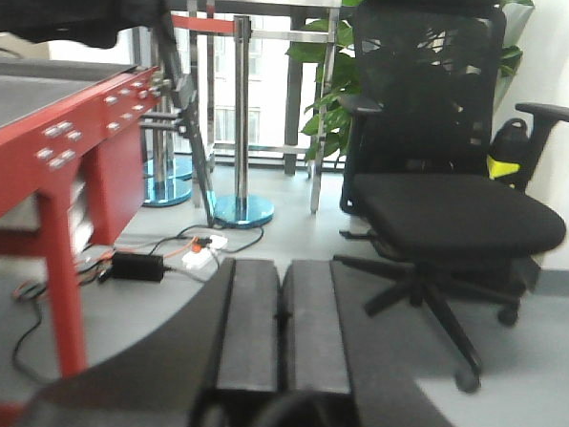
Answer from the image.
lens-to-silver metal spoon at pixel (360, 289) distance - Not visible.
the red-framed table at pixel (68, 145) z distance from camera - 0.8 m.
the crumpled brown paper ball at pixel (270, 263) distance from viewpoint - Not found.
